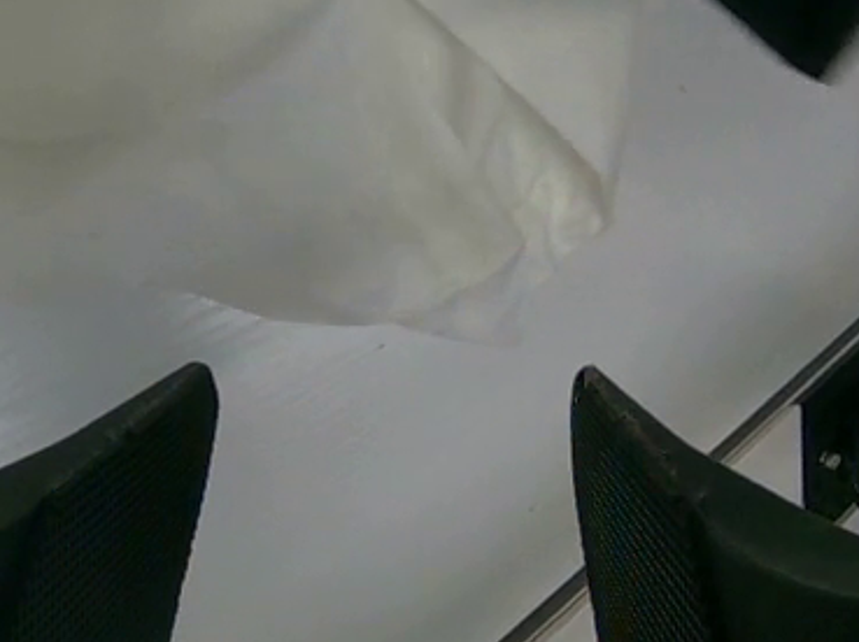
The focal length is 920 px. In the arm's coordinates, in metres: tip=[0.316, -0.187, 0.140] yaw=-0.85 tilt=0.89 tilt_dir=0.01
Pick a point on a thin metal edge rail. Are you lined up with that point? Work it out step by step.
Thin metal edge rail: pixel (524, 638)
Spot straight below the gripper: (106, 244)
Error right in the picture ≈ 0.172 m
Error up in the picture ≈ -0.203 m
Picture right, in the arm's axes = (cos(yaw), sin(yaw)) = (cos(-0.85), sin(-0.85)) = (0.660, -0.751)
Picture up, in the arm's axes = (-sin(yaw), cos(yaw)) = (0.751, 0.660)
Move = error right × picture right + error up × picture up = 0.172 × (0.660, -0.751) + (-0.203) × (0.751, 0.660) = (-0.039, -0.263) m
Goal = tip + move = (0.316, -0.187) + (-0.039, -0.263) = (0.277, -0.450) m
Length of the move = √((-0.039)² + (-0.263)²) = 0.266 m
Lined up (within 0.02 m)? 0.266 ≥ 0.02, so no
